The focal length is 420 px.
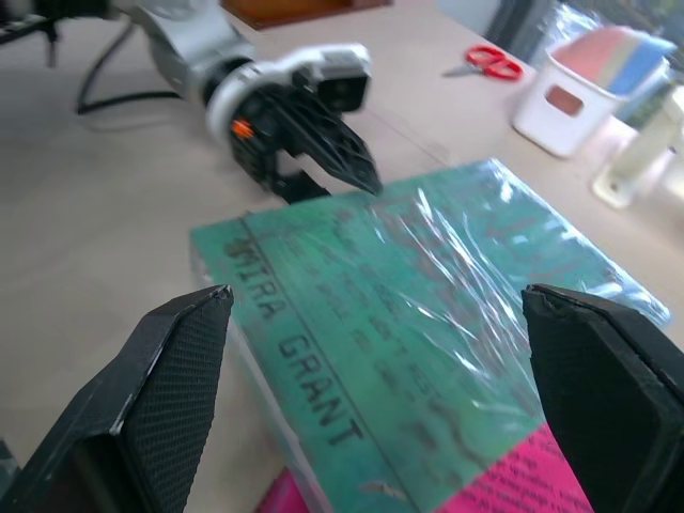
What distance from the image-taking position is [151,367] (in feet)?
0.208

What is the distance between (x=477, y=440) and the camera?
169 millimetres

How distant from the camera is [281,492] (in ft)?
0.553

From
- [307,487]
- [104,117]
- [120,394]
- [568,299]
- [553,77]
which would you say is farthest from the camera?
[553,77]

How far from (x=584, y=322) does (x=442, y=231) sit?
18.0 cm

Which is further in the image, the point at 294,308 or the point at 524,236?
the point at 524,236

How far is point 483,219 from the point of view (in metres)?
0.268

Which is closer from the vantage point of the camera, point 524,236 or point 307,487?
point 307,487

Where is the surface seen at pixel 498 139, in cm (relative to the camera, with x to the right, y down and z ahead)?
(18.2, -13.0, 46.7)

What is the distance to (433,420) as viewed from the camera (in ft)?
0.565

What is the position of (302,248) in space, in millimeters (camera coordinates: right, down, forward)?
(-17, -4, 218)

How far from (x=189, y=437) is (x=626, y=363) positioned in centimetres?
7.3

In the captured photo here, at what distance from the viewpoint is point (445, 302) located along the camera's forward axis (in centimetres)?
21.5

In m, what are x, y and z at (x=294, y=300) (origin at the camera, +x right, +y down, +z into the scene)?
(-0.020, 0.021, 0.196)

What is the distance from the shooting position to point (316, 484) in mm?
149

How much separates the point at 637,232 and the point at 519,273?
0.272 meters

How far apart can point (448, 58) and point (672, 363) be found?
595mm

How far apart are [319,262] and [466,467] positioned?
11.2 cm

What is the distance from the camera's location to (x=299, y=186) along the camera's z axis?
0.960 ft

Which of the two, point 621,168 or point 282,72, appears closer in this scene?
point 282,72

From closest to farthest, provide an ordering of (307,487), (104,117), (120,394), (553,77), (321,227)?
1. (120,394)
2. (307,487)
3. (321,227)
4. (104,117)
5. (553,77)

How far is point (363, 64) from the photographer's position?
27.6cm

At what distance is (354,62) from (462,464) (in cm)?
23.6
